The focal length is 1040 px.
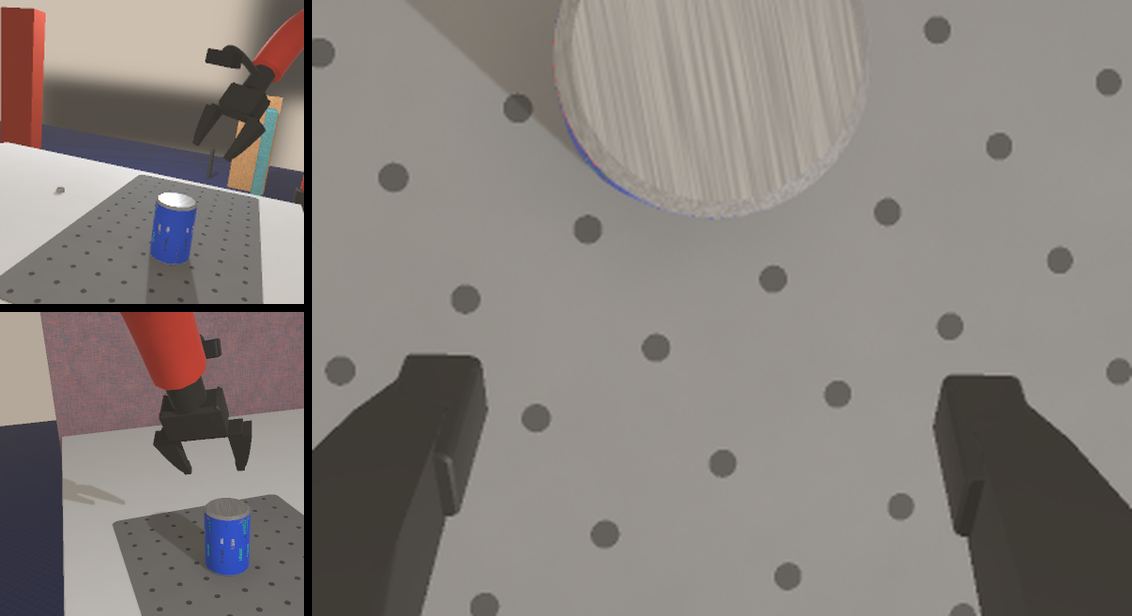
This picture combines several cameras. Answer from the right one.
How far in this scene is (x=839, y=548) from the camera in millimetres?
365

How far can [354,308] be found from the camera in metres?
0.332

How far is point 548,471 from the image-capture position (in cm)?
34.8

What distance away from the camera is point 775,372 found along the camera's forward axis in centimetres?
35.4

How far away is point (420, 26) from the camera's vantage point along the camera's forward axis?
324 mm

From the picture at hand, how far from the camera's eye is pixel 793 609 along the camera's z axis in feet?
1.200
